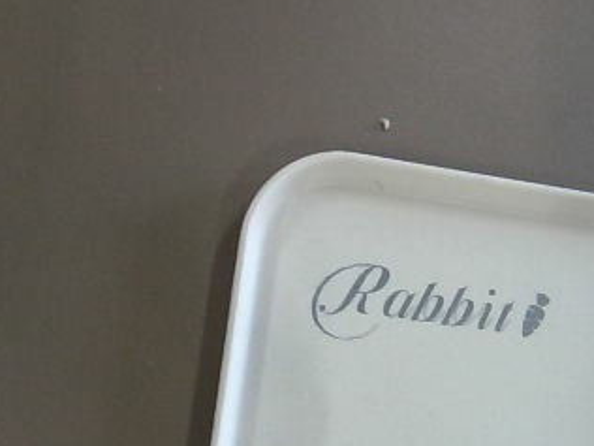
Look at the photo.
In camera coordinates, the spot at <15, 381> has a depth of 27.9 cm.
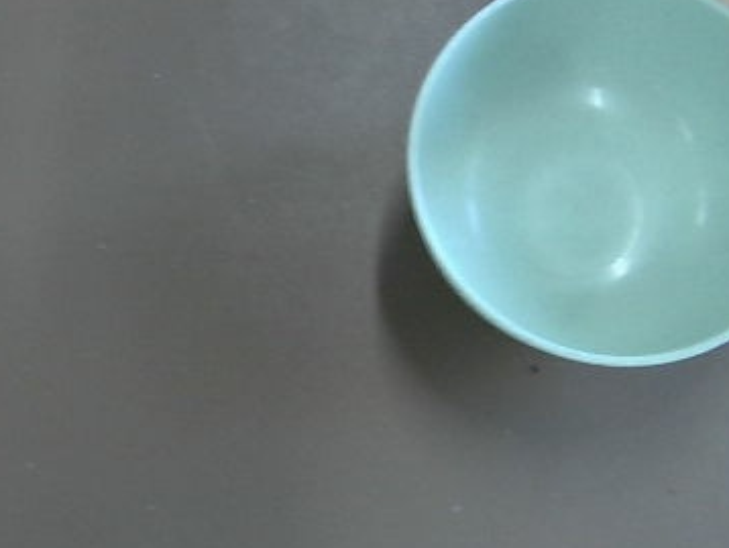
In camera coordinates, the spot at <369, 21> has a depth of 37.5 cm.
